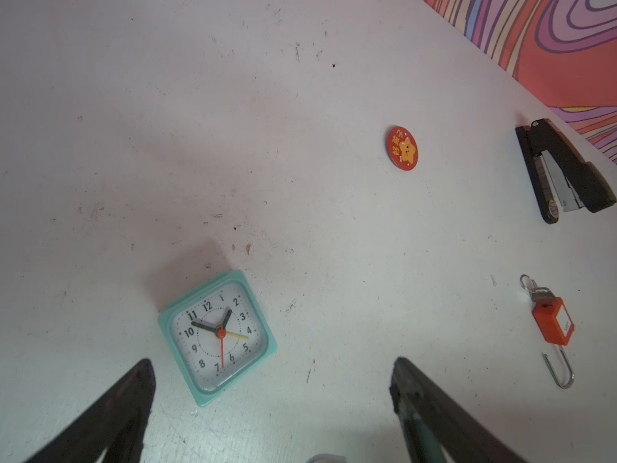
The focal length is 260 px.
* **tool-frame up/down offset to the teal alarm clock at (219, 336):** Down: 46 mm.
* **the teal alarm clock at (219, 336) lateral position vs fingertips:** Left: 33 mm.
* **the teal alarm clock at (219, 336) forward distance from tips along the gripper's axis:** 59 mm.
